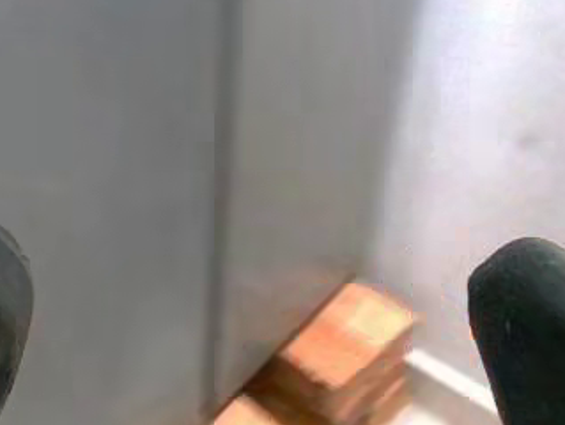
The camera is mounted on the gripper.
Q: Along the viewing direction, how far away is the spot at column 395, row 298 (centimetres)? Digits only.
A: 103.4
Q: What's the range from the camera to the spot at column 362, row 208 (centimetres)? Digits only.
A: 91.2
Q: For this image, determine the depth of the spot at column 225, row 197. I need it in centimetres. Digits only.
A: 61.4
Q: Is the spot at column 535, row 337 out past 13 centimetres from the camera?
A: no
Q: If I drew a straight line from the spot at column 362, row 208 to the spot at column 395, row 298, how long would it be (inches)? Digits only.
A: 7.3
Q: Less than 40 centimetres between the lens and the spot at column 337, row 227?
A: no
